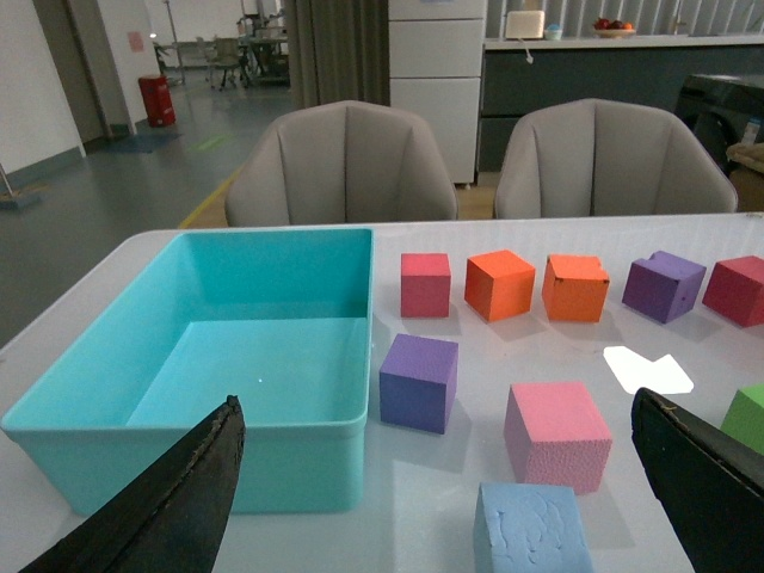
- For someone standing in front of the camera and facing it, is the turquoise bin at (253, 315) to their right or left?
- Right
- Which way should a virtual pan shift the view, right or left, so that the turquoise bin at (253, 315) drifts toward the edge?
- Right
